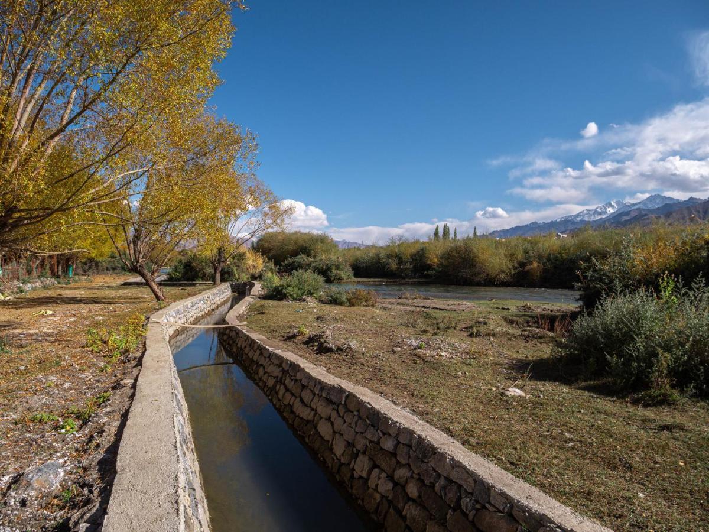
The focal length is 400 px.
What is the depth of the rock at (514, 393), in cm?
530.1
